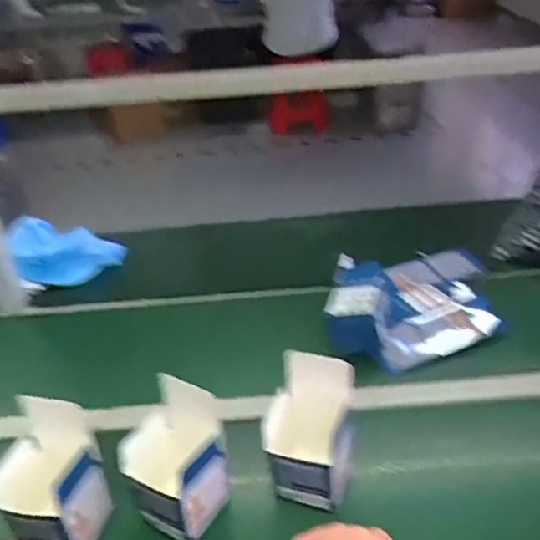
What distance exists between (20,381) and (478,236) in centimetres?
108.7

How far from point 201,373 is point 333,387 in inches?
17.13

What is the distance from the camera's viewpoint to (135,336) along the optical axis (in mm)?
1053

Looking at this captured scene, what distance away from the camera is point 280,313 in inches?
38.48

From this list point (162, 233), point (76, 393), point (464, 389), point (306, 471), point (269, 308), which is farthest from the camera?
point (162, 233)

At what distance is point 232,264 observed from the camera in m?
1.289

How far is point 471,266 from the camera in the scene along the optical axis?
1.017 m

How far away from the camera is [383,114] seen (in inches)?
105.14

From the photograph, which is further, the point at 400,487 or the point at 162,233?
the point at 162,233

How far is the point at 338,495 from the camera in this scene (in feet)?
2.247

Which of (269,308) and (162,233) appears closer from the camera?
(269,308)

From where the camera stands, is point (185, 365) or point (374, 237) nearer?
point (185, 365)

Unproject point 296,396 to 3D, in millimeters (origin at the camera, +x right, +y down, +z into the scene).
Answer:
(34, 162, 718)

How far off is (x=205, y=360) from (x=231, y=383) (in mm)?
67

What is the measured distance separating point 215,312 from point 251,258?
1.021 ft

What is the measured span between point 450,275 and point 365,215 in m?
0.397

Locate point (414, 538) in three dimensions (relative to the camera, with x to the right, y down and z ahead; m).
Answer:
(0.226, 0.421, 0.877)

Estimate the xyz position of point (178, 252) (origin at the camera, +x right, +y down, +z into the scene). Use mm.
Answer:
(-209, -41, 1276)

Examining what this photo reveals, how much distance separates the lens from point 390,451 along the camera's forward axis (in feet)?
2.850

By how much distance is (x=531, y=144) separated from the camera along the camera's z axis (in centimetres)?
257.1

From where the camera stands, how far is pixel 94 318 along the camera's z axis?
1045 millimetres

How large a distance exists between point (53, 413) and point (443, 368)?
591 mm

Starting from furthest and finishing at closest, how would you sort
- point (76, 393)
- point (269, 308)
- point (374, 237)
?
point (374, 237)
point (76, 393)
point (269, 308)
